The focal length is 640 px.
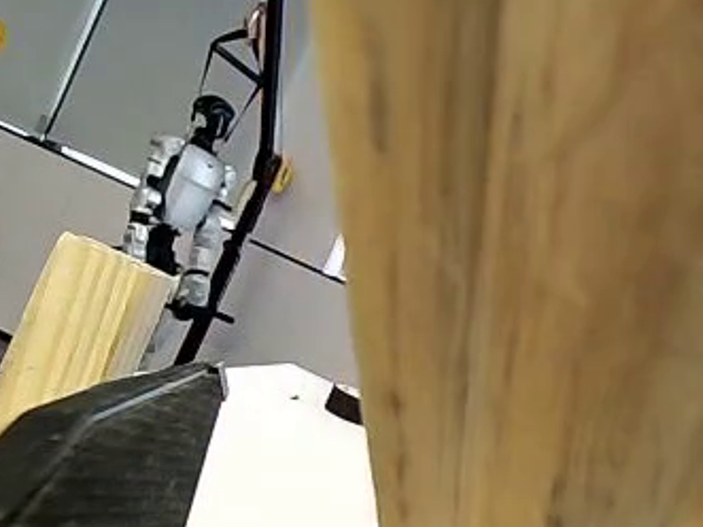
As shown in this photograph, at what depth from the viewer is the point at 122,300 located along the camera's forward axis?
23.5cm

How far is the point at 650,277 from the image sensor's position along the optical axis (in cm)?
4.7

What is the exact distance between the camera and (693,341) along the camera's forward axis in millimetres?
48

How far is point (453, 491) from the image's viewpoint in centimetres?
6.5

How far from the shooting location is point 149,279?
243 millimetres

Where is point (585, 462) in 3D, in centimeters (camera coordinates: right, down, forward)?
(2.1, 1.8, 5.6)

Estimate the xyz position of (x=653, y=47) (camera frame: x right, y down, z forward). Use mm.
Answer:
(20, -14, 42)

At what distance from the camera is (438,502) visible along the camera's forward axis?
2.63 inches

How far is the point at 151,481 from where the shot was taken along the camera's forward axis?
8.0cm

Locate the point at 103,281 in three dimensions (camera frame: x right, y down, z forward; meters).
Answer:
(-0.082, 0.007, 0.236)

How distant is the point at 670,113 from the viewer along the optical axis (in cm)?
4.3

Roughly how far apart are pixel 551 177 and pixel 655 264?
1.1 centimetres

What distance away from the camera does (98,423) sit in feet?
0.24

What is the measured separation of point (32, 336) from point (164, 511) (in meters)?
0.17
